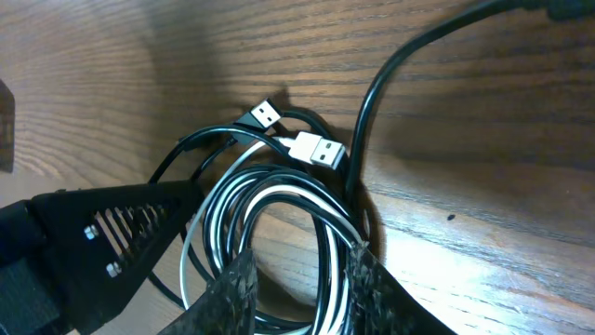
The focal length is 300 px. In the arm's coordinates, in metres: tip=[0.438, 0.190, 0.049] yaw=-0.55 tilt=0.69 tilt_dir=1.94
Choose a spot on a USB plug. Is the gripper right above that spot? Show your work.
USB plug: pixel (314, 150)
Going straight down, the gripper lands at: (348, 244)
Error right in the image ≈ -0.021 m
Error up in the image ≈ 0.040 m
Image right, in the arm's axes = (cos(yaw), sin(yaw)) = (cos(-0.55), sin(-0.55)) = (0.853, -0.523)
Image up, in the arm's axes = (-sin(yaw), cos(yaw)) = (0.523, 0.853)
Move = error right * image right + error up * image up = -0.021 * (0.853, -0.523) + 0.040 * (0.523, 0.853) = (0.003, 0.045) m
Goal = tip + move = (0.438, 0.190) + (0.003, 0.045) = (0.441, 0.235) m
Length of the move = sqrt(0.003^2 + 0.045^2) = 0.045 m
Lined up (within 0.02 m)? 0.045 >= 0.02, so no
